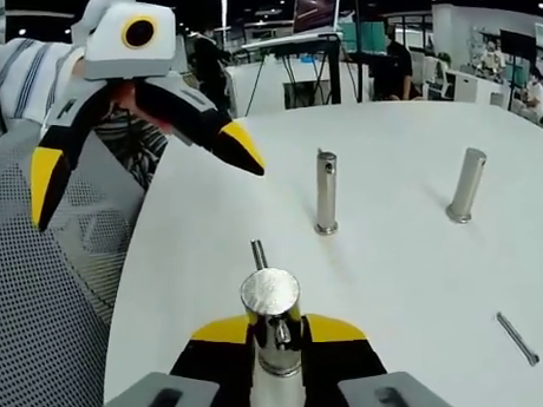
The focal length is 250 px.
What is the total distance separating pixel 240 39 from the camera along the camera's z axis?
4.327 meters

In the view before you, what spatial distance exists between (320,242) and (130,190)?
23.0 centimetres

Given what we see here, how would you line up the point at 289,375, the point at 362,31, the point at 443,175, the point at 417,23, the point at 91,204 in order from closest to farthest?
1. the point at 289,375
2. the point at 91,204
3. the point at 443,175
4. the point at 362,31
5. the point at 417,23

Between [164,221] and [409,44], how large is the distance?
5.919 meters

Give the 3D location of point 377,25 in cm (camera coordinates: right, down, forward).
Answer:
(76.1, -126.8, 133.4)

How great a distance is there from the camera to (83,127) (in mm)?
130

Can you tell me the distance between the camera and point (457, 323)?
0.108m

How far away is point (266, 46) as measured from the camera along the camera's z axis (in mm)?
502

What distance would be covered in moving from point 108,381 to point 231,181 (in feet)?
0.762

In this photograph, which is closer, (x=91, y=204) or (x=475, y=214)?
(x=475, y=214)

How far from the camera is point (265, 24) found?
4.229 m

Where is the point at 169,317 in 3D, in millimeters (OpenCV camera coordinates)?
(-65, 73, 139)

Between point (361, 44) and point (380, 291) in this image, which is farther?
point (361, 44)

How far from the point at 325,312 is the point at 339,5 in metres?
0.663

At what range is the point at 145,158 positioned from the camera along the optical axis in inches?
31.93

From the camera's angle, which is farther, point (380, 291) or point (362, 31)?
point (362, 31)

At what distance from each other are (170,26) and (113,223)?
0.201 m

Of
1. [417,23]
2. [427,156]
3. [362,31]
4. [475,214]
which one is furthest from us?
[417,23]

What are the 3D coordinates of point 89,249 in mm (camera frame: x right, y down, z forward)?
(-172, 43, 188)

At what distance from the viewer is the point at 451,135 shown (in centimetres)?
35.8

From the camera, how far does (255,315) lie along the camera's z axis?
0.077m

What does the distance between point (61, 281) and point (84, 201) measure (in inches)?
3.55

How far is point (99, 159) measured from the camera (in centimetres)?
24.1
